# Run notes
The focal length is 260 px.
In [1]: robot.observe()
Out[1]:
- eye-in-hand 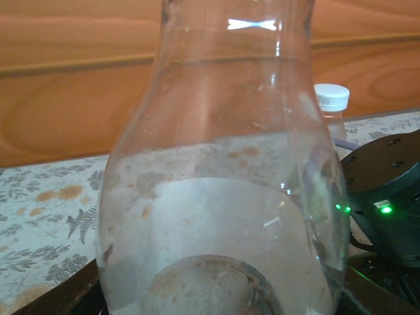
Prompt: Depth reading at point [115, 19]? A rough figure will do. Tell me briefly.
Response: About 47 cm.

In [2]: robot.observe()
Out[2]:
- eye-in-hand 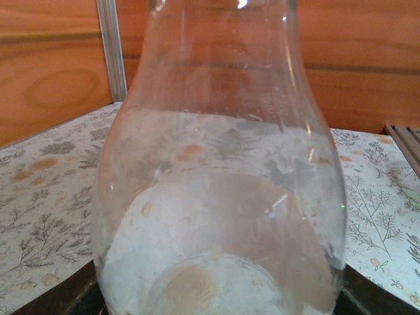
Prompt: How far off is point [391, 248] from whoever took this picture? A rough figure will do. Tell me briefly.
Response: Depth: 27 cm.

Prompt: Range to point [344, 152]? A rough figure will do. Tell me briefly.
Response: It's roughly 48 cm from the lens.

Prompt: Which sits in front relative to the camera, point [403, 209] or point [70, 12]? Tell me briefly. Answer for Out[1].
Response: Should be point [403, 209].

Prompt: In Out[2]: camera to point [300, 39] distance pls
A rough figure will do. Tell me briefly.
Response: Around 57 cm.

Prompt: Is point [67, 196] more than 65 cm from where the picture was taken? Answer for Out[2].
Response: no

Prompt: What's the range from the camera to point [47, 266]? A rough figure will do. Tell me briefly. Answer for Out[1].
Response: Close to 33 cm.

